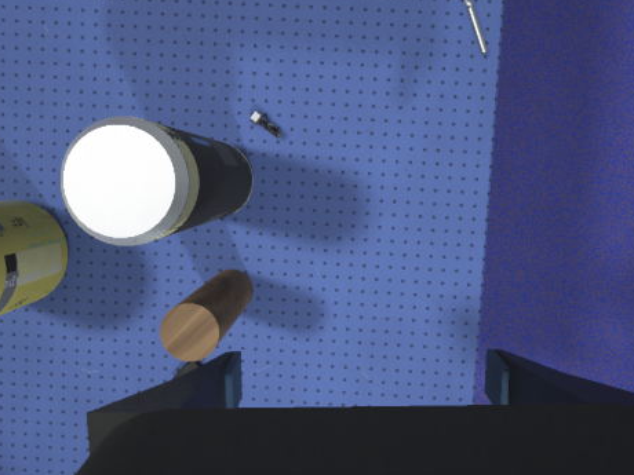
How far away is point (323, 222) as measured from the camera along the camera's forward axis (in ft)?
1.013

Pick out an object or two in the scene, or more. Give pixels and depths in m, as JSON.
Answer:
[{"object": "bolt", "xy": [263, 123], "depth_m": 0.295}, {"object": "cylinder", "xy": [206, 315], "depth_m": 0.234}, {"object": "can", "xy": [149, 181], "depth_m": 0.176}]

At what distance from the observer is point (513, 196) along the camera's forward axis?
104.1 centimetres

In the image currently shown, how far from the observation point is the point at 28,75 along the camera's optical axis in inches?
12.13

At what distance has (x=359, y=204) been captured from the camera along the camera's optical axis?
30.6cm

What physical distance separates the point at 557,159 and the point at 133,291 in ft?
3.356

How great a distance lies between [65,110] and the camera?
12.20 inches

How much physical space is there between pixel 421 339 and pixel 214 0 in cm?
27.7

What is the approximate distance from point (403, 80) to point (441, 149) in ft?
0.178

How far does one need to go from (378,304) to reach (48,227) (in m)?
0.232

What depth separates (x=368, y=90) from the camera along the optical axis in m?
0.294

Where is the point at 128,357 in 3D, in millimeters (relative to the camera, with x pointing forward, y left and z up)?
(332, 135, -86)

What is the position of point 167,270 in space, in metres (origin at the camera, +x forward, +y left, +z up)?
(0.321, 0.106, -0.023)

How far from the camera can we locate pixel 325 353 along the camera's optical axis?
0.322m

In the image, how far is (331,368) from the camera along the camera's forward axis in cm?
32.3
